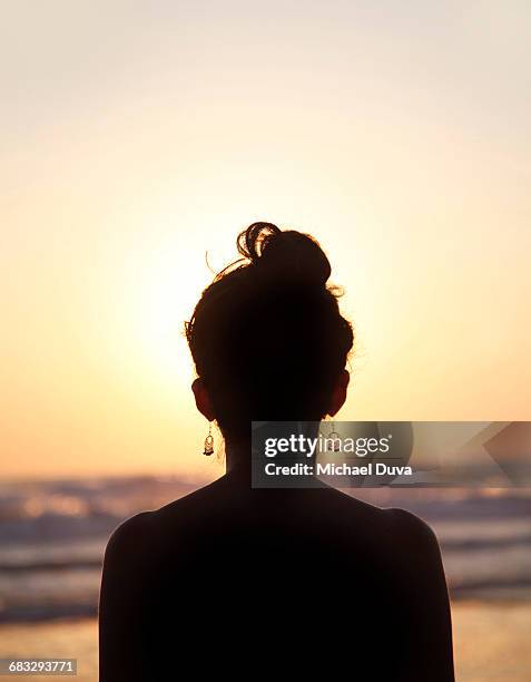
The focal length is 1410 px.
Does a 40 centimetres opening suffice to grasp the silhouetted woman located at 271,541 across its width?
Yes.
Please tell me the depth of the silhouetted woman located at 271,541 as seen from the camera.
About 154.0 centimetres.
